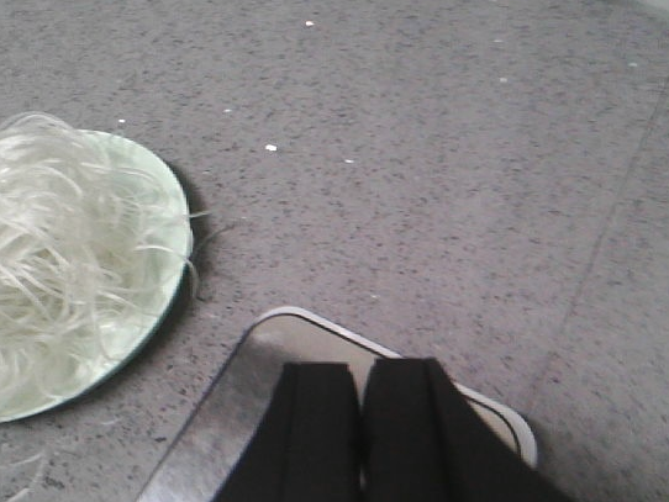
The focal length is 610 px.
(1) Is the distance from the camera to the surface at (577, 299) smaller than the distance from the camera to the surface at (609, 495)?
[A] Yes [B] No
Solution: B
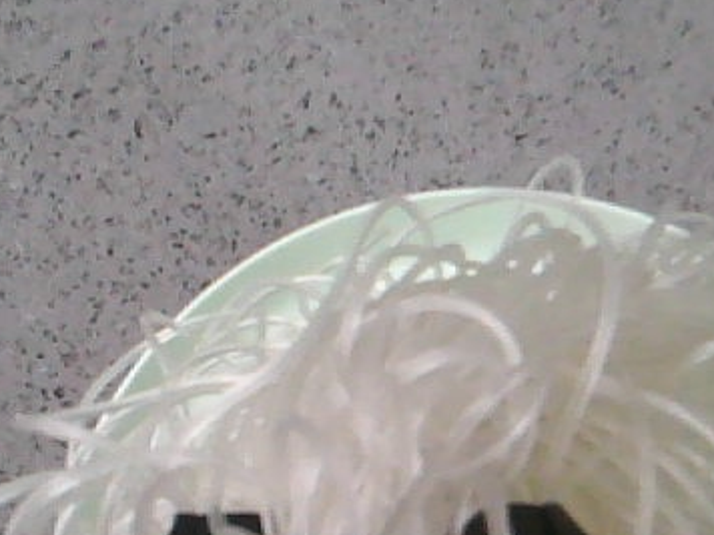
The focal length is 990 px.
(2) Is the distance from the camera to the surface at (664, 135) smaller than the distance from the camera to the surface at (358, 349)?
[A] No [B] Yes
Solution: A
